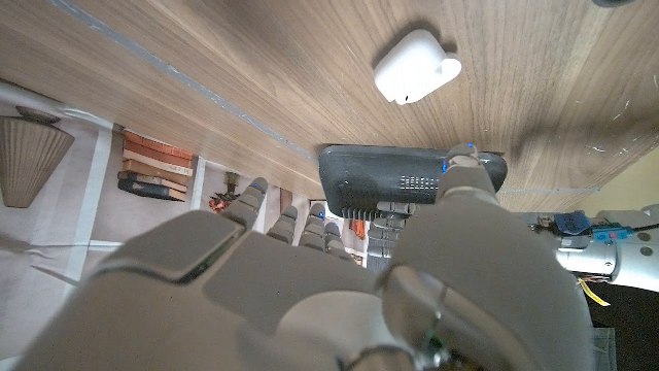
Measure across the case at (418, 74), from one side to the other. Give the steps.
Real size ≈ 5.3 cm
Opposite edges: (392, 48), (434, 90)
Apparent size = √((434 − 392)² + (90 − 48)²) = 59 px
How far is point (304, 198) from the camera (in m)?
0.837
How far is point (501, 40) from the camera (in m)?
0.177
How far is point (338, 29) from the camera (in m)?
0.183
